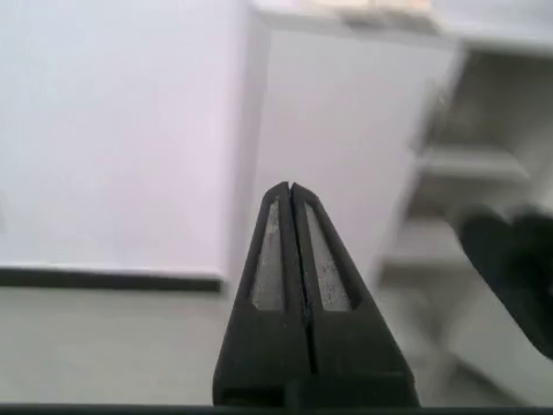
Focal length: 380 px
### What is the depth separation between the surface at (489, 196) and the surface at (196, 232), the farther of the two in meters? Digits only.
0.174

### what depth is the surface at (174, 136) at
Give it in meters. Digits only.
0.693

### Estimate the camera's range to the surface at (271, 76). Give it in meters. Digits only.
0.402

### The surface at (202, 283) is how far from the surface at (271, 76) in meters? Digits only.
0.627

